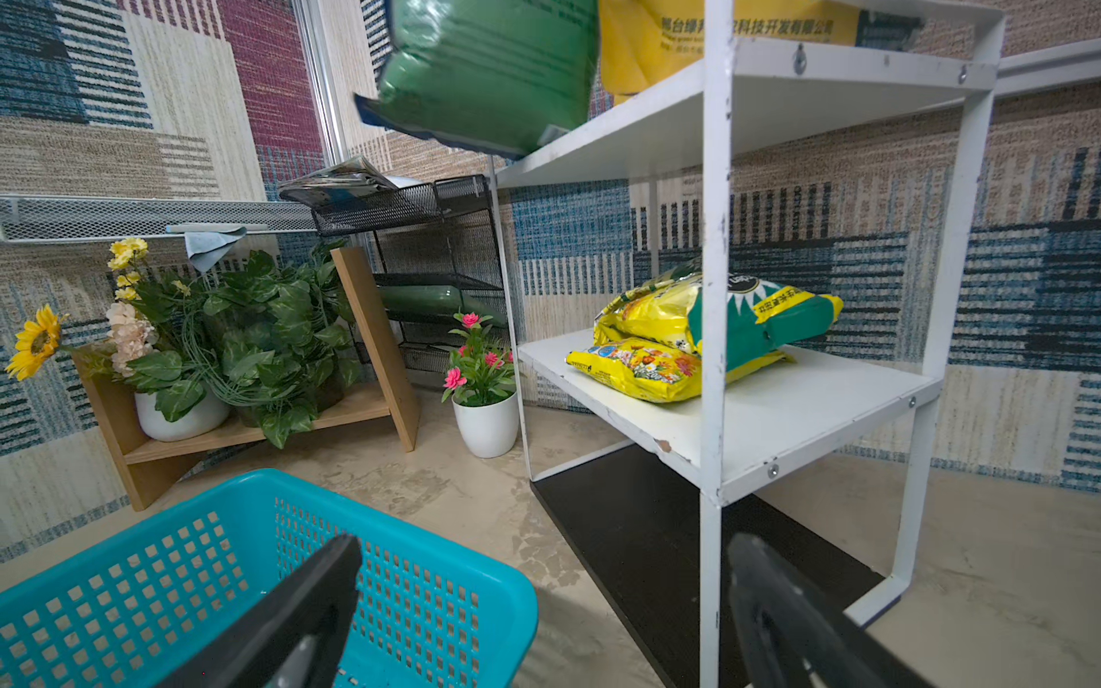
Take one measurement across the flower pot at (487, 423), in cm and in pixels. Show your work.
Actual size ≈ 8.5 cm
Edge pixels: (460, 430), (518, 423)
Size in the image = √((518 - 460)² + (430 - 423)²) = 58 px
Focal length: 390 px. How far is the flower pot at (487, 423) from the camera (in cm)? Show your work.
Depth = focal length × actual size / size in the image = 390 × 8.5 / 58 = 57.2 cm
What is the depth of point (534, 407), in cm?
73.6
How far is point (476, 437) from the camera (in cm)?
56.2
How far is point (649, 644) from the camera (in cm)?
28.9
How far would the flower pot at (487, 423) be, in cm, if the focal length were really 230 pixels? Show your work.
Depth = focal length × actual size / size in the image = 230 × 8.5 / 58 = 33.7 cm
